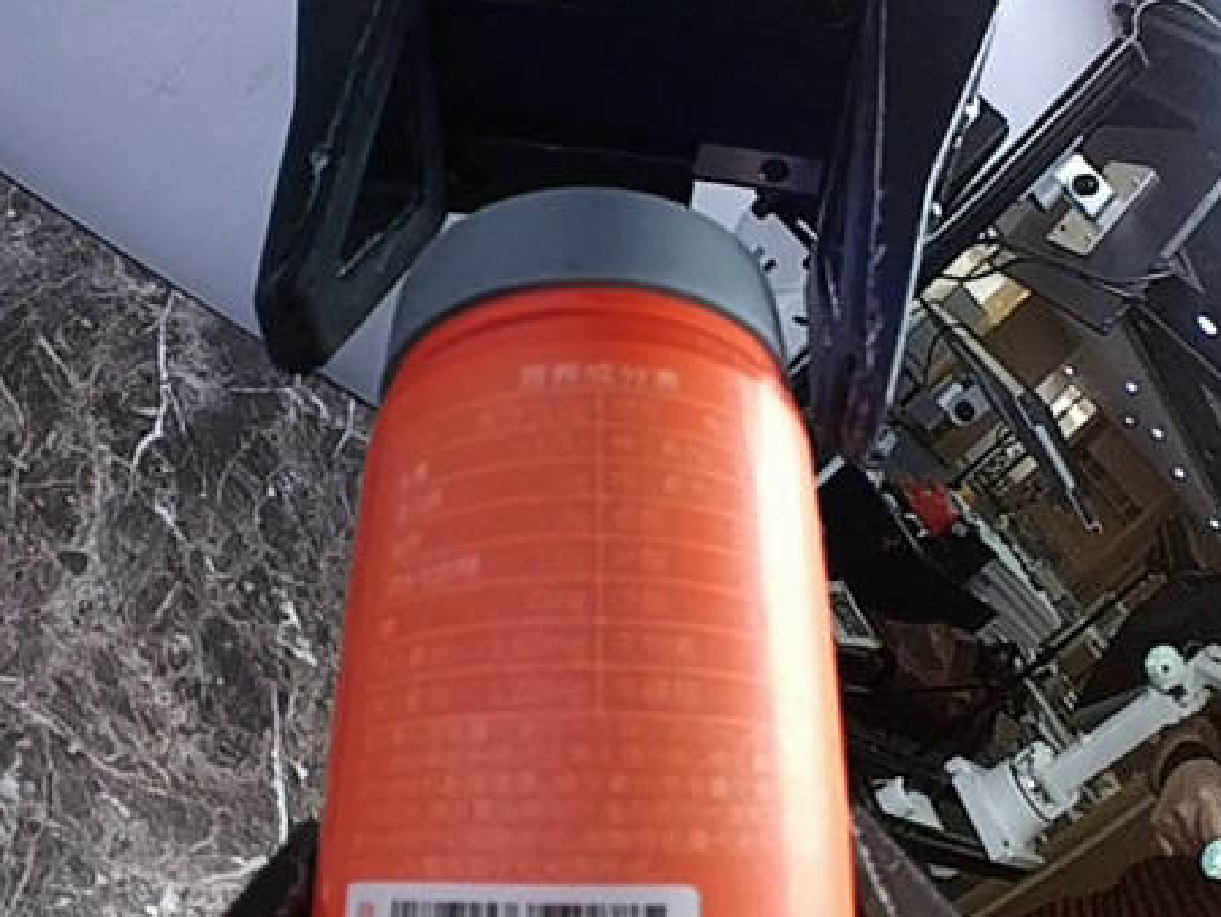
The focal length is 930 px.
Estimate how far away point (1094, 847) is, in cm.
197.9
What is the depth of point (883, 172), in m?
0.118
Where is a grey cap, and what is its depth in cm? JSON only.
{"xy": [573, 234], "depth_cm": 9.6}
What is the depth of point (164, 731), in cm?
38.3
